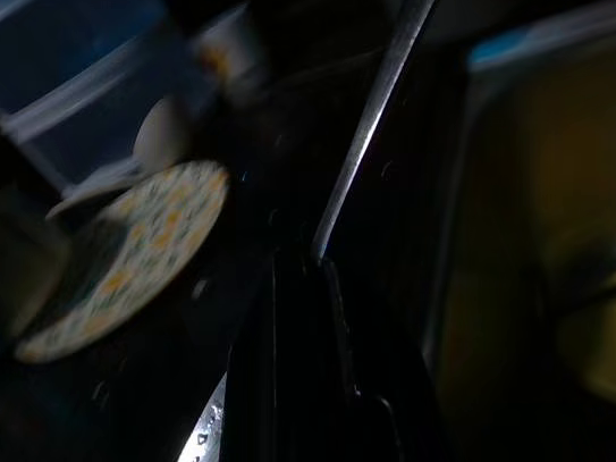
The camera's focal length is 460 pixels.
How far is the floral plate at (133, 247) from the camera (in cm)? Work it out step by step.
True size ≈ 19.0 cm
Endpoints: (21, 360), (217, 164)
Size in pixels = √((217 - 21)² + (360 - 164)²) = 277 px
Depth = focal length × true size / size in pixels = 460 × 19.0 / 277 = 31.6 cm
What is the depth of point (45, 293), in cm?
32.2
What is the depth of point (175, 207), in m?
0.368
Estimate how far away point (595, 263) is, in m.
0.356
